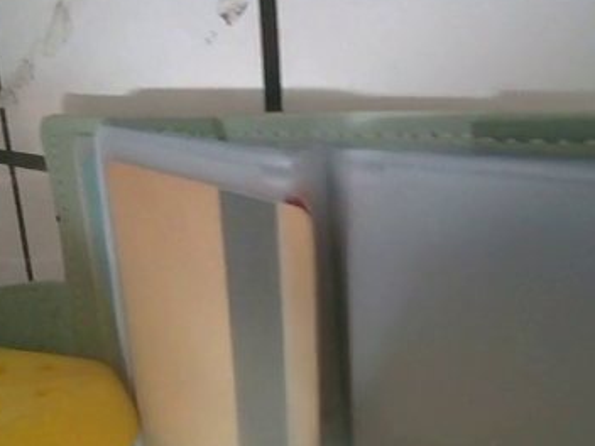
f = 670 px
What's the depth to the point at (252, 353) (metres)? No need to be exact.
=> 0.10
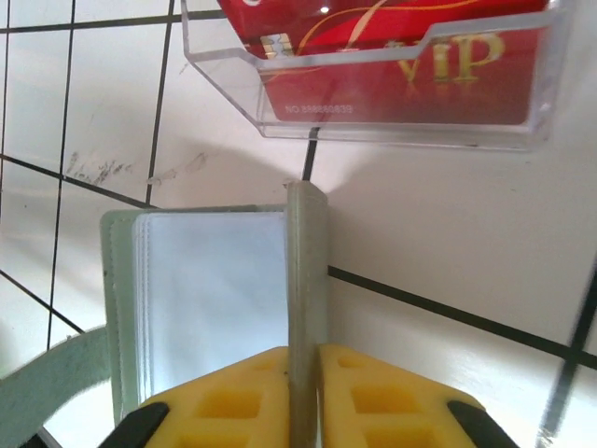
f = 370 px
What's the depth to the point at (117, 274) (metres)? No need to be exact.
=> 0.14
